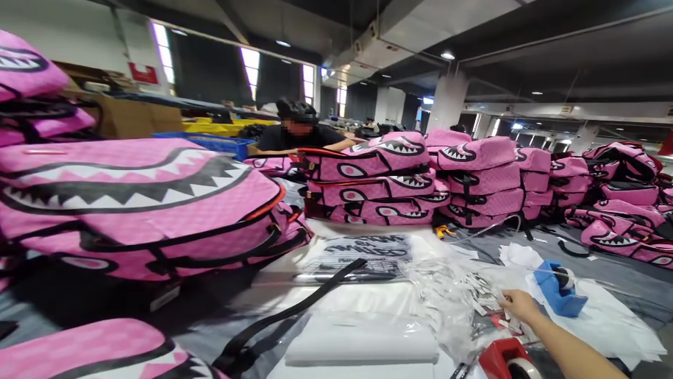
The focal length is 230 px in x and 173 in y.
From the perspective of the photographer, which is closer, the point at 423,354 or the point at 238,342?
the point at 423,354

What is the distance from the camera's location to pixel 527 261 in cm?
65.0

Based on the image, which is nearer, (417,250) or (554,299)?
(554,299)

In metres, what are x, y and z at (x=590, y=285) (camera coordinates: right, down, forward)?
(0.798, 0.442, 0.478)

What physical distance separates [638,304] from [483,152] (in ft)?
3.00

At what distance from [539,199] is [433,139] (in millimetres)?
781

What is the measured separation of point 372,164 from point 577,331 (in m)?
0.92

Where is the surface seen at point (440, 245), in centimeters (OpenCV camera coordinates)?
(35.4, 28.5, 81.9)

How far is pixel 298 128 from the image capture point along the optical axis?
175.9cm

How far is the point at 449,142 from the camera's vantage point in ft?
3.96

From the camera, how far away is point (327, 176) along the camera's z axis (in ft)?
3.12

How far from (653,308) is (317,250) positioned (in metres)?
1.16

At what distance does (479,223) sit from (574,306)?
620 millimetres

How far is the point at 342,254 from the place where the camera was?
829 millimetres

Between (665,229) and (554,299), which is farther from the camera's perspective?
(665,229)

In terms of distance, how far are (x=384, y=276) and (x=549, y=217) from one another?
129.0 centimetres

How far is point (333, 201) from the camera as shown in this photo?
0.98m

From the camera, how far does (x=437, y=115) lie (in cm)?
671.7

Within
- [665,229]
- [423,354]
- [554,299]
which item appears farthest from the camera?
[665,229]

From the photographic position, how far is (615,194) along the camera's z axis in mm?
902

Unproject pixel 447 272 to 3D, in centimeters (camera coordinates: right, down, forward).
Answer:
(27.7, 31.2, 58.5)

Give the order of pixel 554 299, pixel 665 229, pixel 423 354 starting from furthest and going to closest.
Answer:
pixel 665 229 → pixel 554 299 → pixel 423 354

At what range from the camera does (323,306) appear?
599 millimetres
